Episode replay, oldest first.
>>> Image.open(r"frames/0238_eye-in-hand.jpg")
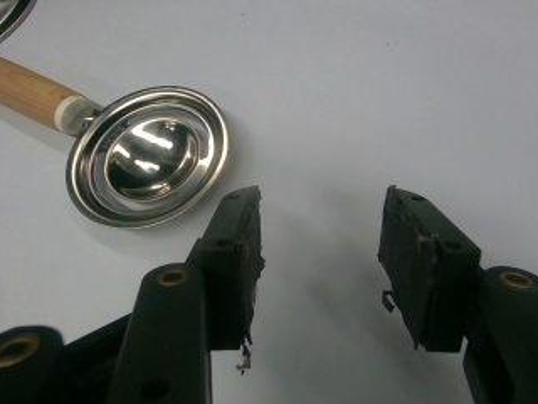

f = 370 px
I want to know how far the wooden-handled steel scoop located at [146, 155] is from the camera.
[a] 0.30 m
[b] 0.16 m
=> b
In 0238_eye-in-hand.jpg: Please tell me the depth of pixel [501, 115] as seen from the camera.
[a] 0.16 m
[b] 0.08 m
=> a
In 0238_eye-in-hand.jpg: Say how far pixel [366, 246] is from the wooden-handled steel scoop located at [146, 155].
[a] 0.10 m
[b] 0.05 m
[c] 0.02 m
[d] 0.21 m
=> a
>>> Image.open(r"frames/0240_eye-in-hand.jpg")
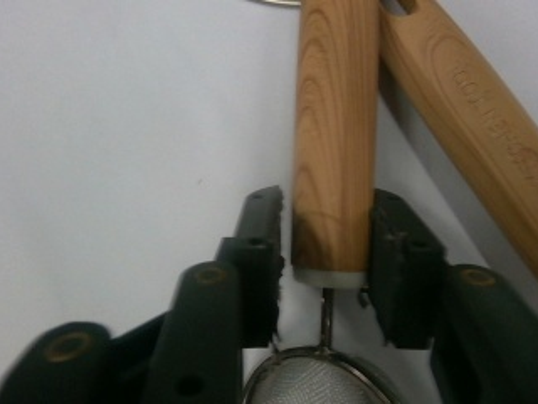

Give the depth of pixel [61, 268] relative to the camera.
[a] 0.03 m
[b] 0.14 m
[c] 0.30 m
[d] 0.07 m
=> b
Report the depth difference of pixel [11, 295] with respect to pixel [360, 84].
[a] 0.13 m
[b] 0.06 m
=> b
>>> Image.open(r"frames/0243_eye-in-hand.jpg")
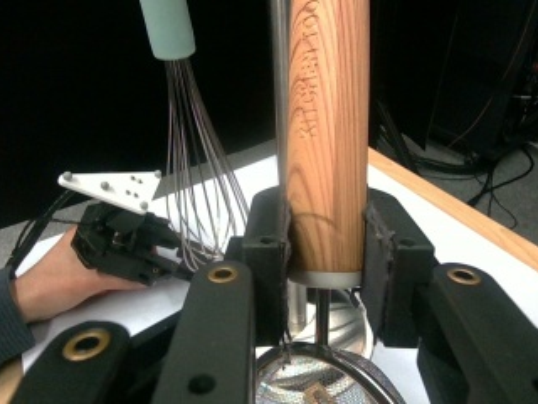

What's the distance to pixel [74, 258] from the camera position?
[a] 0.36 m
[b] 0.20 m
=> a
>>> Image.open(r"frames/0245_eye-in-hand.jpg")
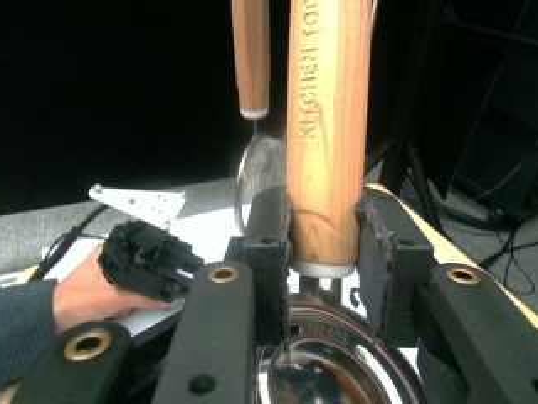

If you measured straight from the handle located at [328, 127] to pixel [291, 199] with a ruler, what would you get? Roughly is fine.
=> 0.02 m.
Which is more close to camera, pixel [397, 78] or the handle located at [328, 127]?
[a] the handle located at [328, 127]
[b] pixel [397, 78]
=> a
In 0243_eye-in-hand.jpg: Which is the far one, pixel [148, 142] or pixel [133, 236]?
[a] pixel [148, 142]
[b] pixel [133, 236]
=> a
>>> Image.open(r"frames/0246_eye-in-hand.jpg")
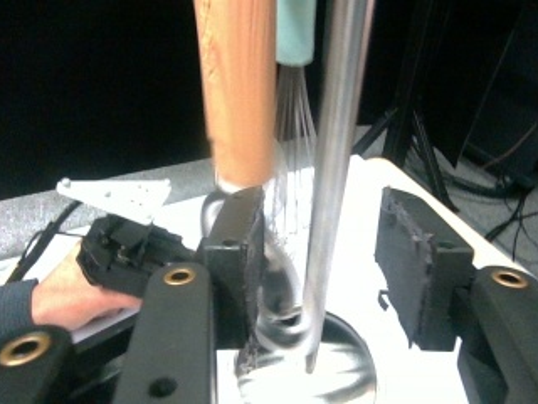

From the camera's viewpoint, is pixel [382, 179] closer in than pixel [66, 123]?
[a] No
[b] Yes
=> b
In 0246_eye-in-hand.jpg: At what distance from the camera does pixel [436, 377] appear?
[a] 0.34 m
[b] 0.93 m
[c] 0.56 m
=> a
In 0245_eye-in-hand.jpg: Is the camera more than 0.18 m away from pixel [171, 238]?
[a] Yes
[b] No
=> a
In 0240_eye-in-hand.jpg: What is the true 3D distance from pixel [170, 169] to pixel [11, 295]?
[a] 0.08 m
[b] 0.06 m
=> a
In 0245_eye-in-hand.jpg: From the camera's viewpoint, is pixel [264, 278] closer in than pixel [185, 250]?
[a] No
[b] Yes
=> b
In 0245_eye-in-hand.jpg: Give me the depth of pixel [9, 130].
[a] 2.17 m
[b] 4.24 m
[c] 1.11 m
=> c
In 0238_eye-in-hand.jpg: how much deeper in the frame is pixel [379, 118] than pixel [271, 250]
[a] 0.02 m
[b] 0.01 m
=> a
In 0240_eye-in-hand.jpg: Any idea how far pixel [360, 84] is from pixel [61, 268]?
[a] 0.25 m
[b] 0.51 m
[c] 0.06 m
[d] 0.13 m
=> d
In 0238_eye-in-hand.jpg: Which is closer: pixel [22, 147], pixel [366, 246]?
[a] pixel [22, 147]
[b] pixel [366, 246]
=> b
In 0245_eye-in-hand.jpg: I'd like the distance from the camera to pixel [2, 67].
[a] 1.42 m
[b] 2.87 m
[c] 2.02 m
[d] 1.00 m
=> d
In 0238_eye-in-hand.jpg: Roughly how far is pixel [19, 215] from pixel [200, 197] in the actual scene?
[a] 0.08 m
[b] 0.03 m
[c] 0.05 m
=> a
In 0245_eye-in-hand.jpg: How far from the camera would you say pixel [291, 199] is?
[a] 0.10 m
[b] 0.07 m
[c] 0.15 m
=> a
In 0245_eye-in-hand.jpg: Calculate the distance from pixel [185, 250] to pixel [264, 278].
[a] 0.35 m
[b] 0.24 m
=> a
